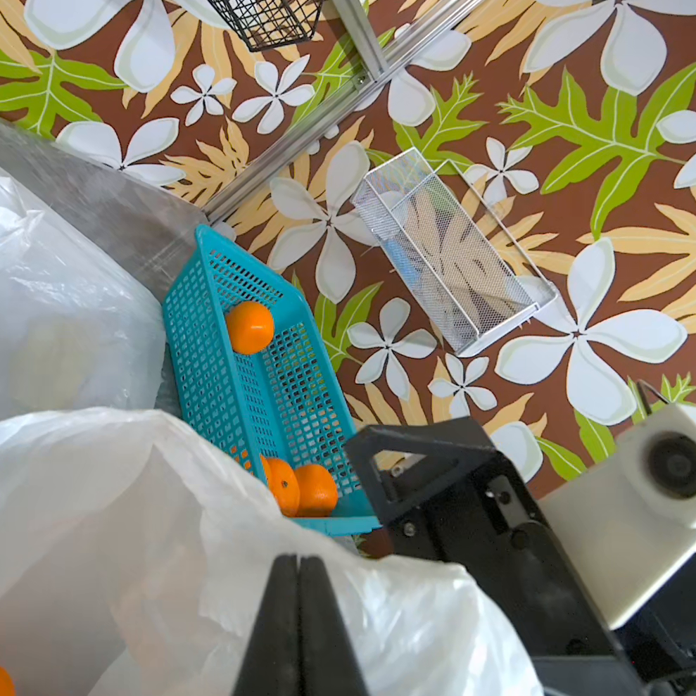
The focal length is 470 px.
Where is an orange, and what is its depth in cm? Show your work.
Location: (249, 319)
Endpoints: (246, 301), (256, 352)
Apparent size = sqrt((256 - 246)**2 + (352 - 301)**2) = 52 px
True size ~ 7.0 cm
Depth = focal length * true size / apparent size = 470 * 7.0 / 52 = 63.3 cm
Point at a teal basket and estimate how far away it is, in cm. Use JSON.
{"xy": [263, 404], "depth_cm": 69.3}
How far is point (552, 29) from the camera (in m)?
0.707
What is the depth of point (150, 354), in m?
0.514
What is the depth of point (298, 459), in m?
0.670
